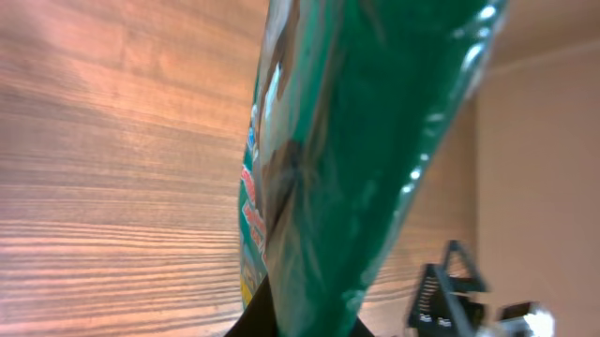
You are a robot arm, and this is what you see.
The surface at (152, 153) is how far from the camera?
Approximately 360 mm.
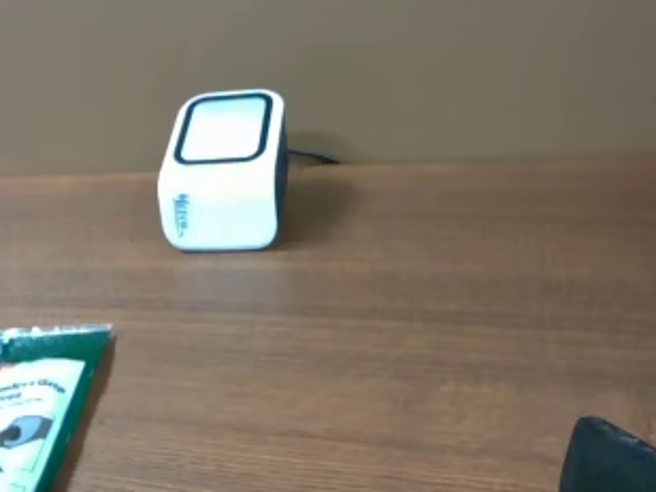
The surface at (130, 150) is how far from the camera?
Approximately 660 mm.
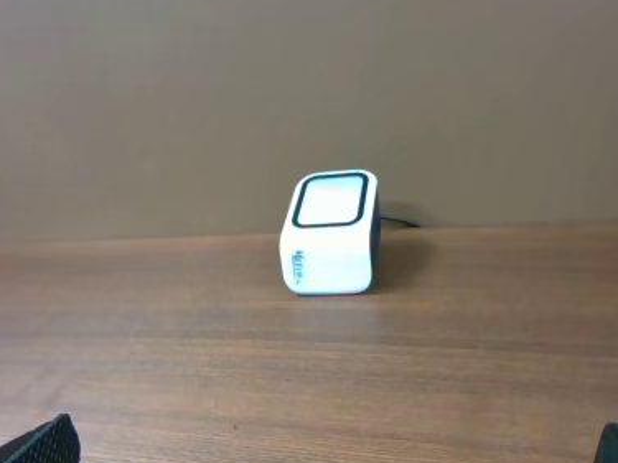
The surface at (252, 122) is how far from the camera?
Approximately 637 mm.
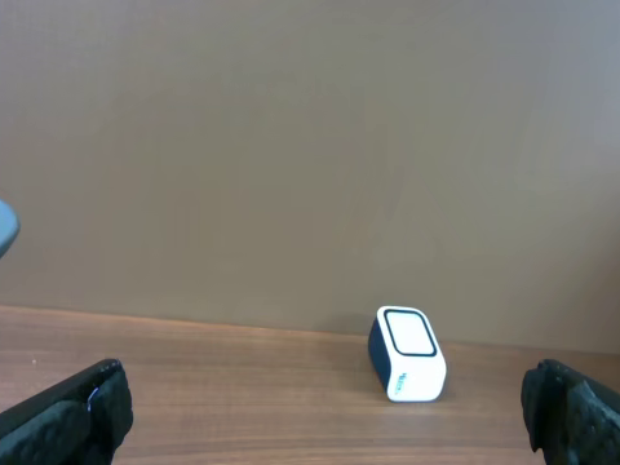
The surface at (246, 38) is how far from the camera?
Approximately 513 mm.
